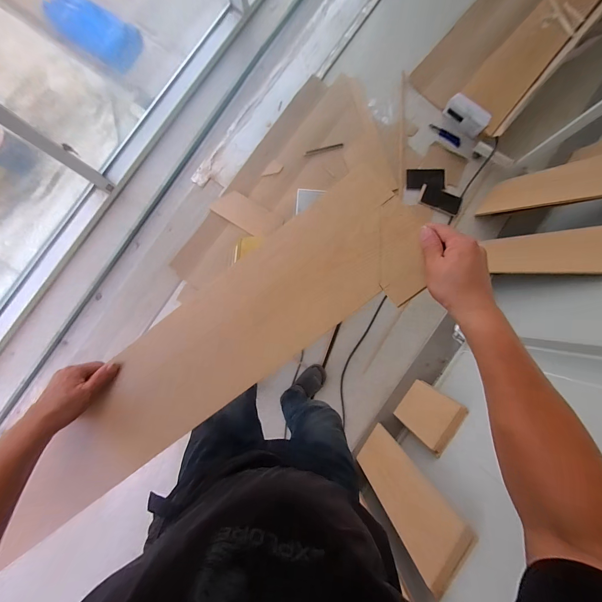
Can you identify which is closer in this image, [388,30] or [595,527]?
[595,527]

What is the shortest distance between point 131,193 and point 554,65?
2.19 metres

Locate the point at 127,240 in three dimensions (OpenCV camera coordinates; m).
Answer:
(-0.864, -0.301, 1.402)

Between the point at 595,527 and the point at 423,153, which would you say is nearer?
the point at 595,527

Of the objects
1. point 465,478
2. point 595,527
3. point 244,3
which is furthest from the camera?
point 244,3

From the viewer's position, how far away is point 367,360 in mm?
1440

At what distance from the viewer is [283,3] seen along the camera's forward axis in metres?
1.53

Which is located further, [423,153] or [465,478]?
[423,153]

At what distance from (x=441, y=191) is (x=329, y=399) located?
3.987 feet

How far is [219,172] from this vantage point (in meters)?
1.41

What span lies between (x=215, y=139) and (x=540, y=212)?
1658mm

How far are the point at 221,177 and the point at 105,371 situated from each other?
1212 millimetres

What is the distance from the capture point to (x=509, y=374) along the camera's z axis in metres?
0.31

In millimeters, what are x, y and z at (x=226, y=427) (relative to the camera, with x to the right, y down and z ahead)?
(-163, 278, 617)

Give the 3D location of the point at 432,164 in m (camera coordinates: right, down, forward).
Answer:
(0.673, -0.696, 1.438)

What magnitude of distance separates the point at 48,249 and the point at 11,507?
150.3 centimetres

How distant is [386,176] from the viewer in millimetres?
1430

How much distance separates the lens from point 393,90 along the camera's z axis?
149.4cm

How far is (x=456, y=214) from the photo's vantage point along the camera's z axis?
1457 mm

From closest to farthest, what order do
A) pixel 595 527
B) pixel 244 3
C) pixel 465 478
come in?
pixel 595 527 < pixel 465 478 < pixel 244 3

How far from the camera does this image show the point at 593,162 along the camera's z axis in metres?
1.03

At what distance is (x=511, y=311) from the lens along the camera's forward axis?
4.213 feet

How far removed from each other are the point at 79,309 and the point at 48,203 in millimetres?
690
